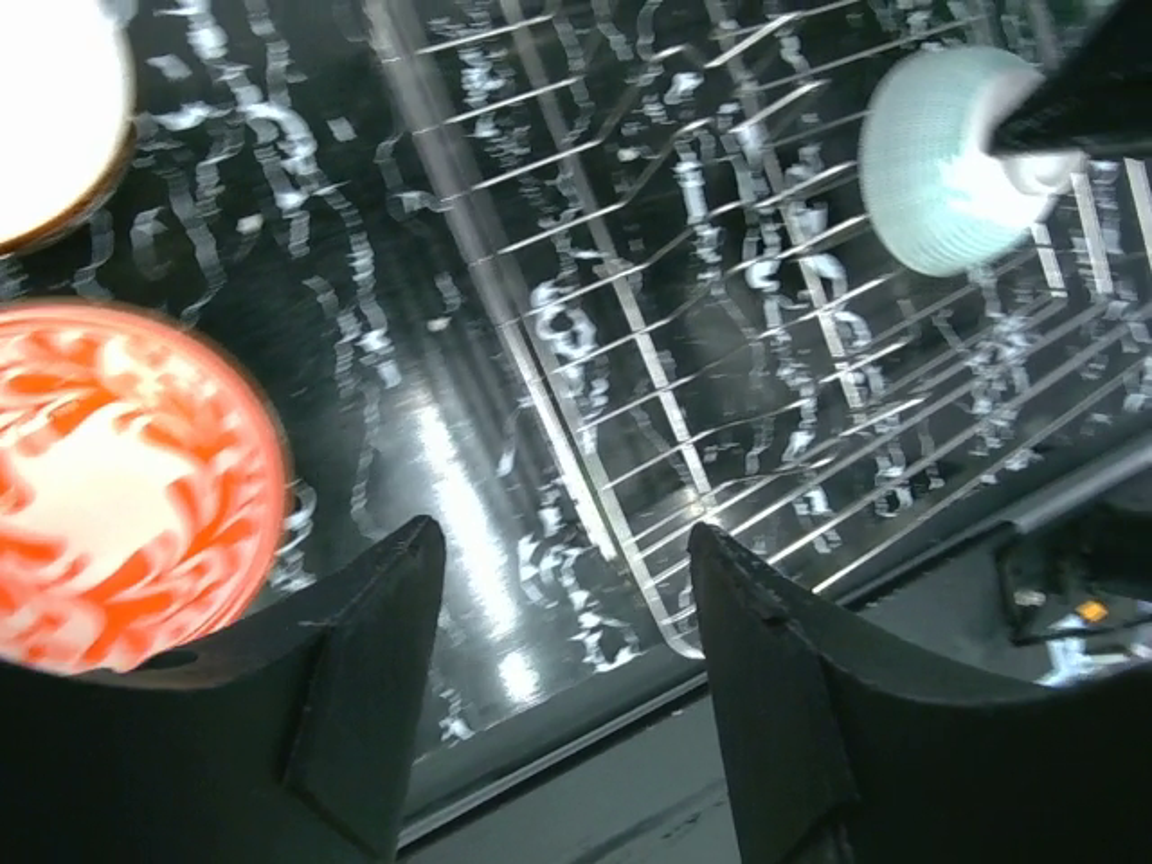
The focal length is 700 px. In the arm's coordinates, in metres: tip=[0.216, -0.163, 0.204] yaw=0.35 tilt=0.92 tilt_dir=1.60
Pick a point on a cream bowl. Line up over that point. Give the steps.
Cream bowl: pixel (54, 108)
Spot straight below the gripper: (412, 474)
Offset right in the image: about -0.122 m
Offset up in the image: about 0.117 m
Image right, in the arm's axes = (cos(yaw), sin(yaw)) = (cos(0.35), sin(0.35)) = (0.939, 0.343)
Image up, in the arm's axes = (-sin(yaw), cos(yaw)) = (-0.343, 0.939)
Move = offset right * image right + offset up * image up = -0.122 * (0.939, 0.343) + 0.117 * (-0.343, 0.939) = (-0.155, 0.068) m
New position = tip + move = (0.216, -0.163) + (-0.155, 0.068) = (0.061, -0.095) m
Length of the move = sqrt((-0.155)^2 + 0.068^2) = 0.169 m
Already lined up (within 0.02 m)? 0.169 >= 0.02, so no
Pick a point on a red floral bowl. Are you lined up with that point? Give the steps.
Red floral bowl: pixel (126, 486)
Spot straight below the gripper: (412, 474)
Offset right in the image: about -0.108 m
Offset up in the image: about -0.001 m
Image right, in the arm's axes = (cos(yaw), sin(yaw)) = (cos(0.35), sin(0.35)) = (0.939, 0.343)
Image up, in the arm's axes = (-sin(yaw), cos(yaw)) = (-0.343, 0.939)
Move = offset right * image right + offset up * image up = -0.108 * (0.939, 0.343) + (-0.001) * (-0.343, 0.939) = (-0.101, -0.038) m
New position = tip + move = (0.216, -0.163) + (-0.101, -0.038) = (0.115, -0.201) m
Length of the move = sqrt((-0.101)^2 + (-0.038)^2) = 0.108 m
Lined up (within 0.02 m)? 0.108 >= 0.02, so no
